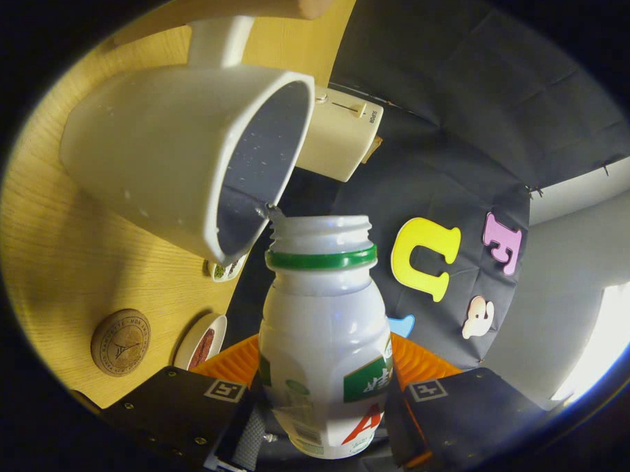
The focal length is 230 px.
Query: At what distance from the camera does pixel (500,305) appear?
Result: 0.721 m
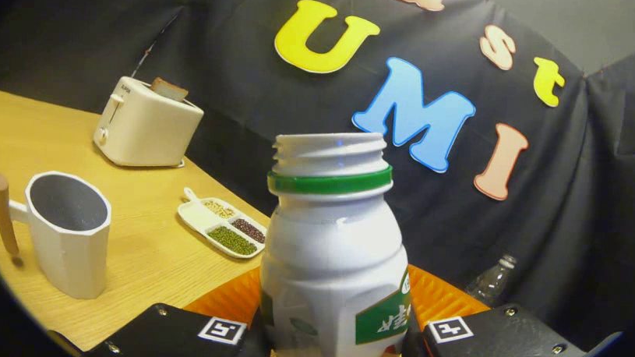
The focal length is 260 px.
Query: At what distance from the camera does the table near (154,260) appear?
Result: 0.240 m
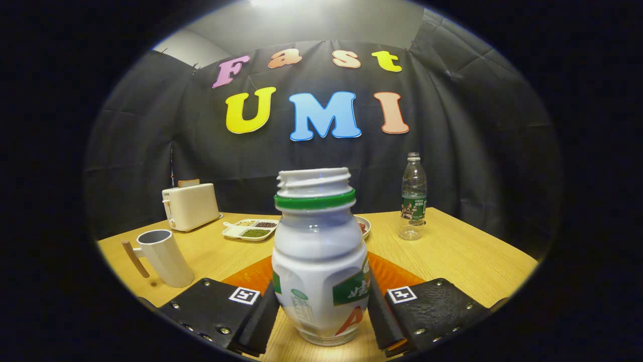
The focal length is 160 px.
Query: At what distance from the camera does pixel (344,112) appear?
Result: 0.710 m
